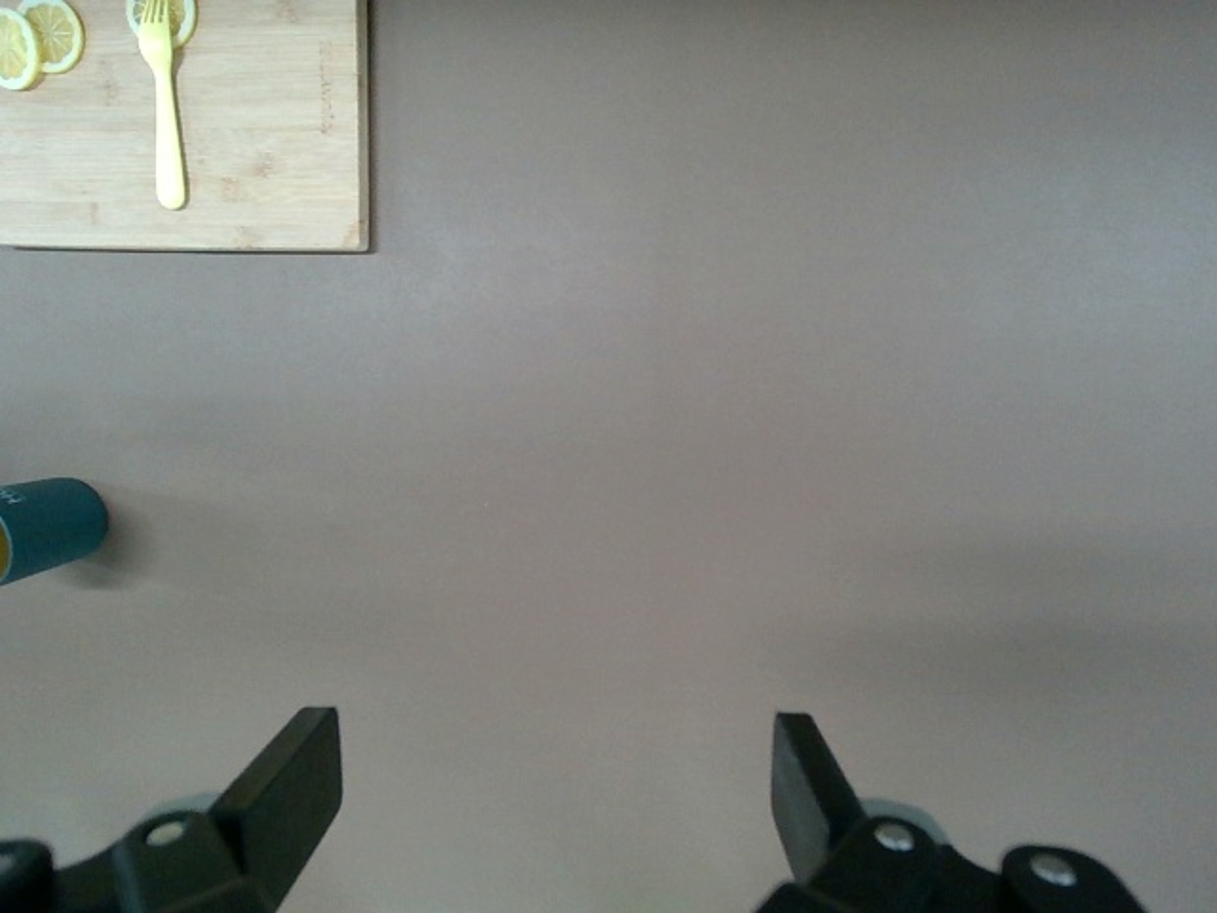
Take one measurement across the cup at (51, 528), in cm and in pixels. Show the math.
Physical size ≈ 7.8 cm
Endpoints: (45, 479), (57, 566)
Size in the image = √((57 - 45)² + (566 - 479)²) = 88 px
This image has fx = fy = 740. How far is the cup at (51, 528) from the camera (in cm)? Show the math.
Distance = focal length × physical size / size in the image = 740 × 7.8 / 88 = 65.6 cm
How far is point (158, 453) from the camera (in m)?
0.649
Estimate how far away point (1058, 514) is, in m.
0.551
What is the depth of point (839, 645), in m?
0.587
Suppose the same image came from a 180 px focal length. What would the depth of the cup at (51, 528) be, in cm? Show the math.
Distance = focal length × physical size / size in the image = 180 × 7.8 / 88 = 16.0 cm
